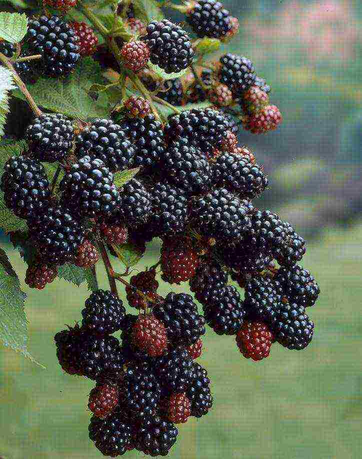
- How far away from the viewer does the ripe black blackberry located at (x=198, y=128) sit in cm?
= 37.1
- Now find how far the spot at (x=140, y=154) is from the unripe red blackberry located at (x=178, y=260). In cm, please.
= 4.8
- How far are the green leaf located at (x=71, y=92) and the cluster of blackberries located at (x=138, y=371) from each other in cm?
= 13.8
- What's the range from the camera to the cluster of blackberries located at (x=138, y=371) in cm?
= 36.6
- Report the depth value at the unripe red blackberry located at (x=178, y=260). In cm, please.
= 36.2
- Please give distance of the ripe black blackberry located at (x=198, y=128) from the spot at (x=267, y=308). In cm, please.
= 8.6
